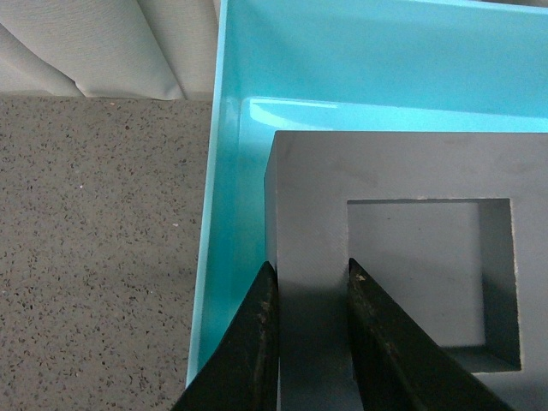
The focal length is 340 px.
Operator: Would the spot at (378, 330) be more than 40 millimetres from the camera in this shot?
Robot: Yes
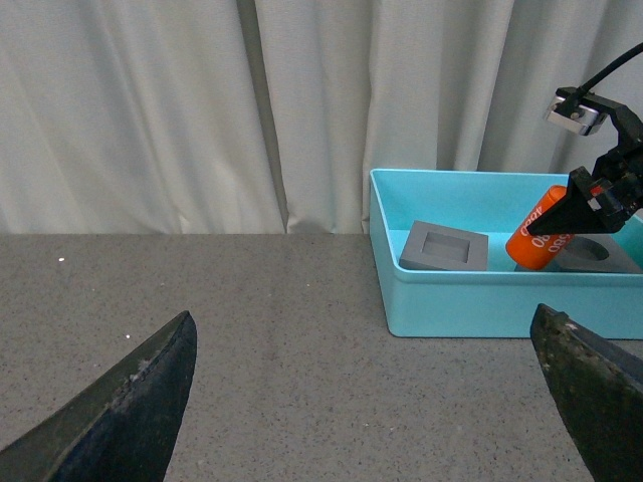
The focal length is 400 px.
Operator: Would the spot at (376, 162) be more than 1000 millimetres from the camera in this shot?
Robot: No
